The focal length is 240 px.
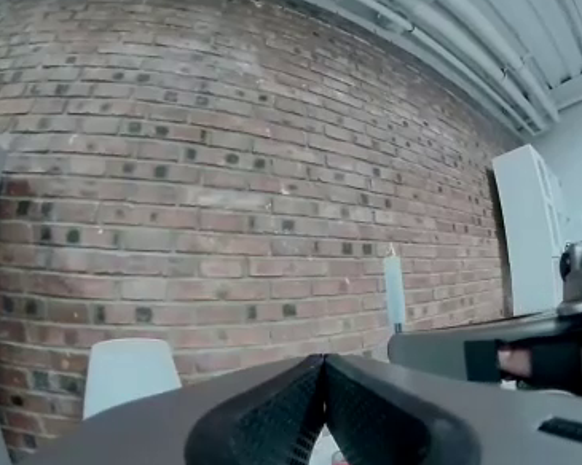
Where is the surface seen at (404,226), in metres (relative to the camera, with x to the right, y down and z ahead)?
(0.425, -0.022, 0.845)

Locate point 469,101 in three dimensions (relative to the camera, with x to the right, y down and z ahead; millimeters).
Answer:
(1275, -976, 1349)

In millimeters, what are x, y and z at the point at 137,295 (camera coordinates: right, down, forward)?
(-360, 145, 514)

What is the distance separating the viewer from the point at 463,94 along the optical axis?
132.9 cm

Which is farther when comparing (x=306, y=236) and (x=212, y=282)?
(x=306, y=236)

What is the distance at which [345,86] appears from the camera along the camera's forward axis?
872 mm

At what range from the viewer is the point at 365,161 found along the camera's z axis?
832 millimetres

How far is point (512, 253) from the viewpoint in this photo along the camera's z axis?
3.355 feet

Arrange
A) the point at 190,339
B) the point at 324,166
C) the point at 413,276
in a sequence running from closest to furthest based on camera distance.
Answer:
1. the point at 190,339
2. the point at 324,166
3. the point at 413,276

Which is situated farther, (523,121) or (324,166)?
(523,121)

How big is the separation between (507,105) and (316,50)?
1686 millimetres

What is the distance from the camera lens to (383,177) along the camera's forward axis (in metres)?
0.851

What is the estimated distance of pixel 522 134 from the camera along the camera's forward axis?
1.734 metres

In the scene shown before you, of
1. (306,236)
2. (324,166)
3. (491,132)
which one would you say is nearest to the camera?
(306,236)

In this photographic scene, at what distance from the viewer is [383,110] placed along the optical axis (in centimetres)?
92.9

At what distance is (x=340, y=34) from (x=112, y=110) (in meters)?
1.019

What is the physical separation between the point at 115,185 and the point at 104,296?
10.54 inches

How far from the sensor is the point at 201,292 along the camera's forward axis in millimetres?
568

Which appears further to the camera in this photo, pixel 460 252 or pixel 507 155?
pixel 507 155

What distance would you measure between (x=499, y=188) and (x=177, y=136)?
5.277 ft

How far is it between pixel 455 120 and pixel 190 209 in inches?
58.99

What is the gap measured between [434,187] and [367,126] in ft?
1.367

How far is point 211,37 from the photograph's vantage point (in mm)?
699
